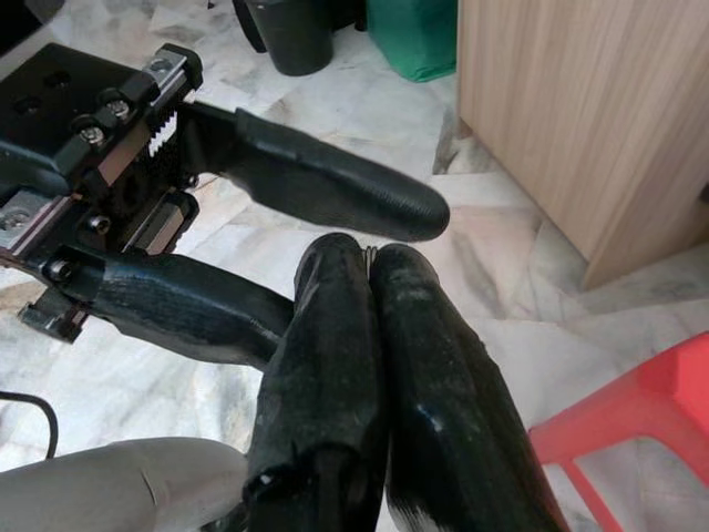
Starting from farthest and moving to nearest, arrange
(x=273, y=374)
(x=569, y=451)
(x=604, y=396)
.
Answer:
1. (x=569, y=451)
2. (x=604, y=396)
3. (x=273, y=374)

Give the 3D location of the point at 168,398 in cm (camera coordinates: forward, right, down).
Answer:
(97.9, -40.3, 30.2)

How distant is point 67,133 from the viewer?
107 millimetres

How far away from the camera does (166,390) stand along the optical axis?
993mm

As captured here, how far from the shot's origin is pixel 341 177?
0.453 feet

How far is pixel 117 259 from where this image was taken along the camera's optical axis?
0.363ft

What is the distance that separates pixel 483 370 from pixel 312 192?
9.7cm

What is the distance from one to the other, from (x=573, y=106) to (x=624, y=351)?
0.480 m

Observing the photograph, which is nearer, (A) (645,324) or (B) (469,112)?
(A) (645,324)

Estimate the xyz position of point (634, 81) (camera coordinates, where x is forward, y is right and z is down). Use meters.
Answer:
(0.604, 0.379, -0.241)

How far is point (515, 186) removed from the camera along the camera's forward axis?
1.127 metres

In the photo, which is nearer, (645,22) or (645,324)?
(645,22)

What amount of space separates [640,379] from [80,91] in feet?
1.709

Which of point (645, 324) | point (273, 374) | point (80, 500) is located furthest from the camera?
point (645, 324)

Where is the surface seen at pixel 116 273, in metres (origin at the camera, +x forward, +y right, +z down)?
(0.108, -0.057, 0.003)

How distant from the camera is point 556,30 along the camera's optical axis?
0.712m

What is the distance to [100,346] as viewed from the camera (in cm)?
109.2

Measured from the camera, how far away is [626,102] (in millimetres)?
632

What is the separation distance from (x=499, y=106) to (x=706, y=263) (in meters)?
0.546

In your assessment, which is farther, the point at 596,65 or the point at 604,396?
the point at 596,65

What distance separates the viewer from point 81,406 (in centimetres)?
100.8

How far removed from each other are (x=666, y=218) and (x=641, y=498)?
0.482 metres

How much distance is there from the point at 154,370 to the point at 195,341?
3.403 ft
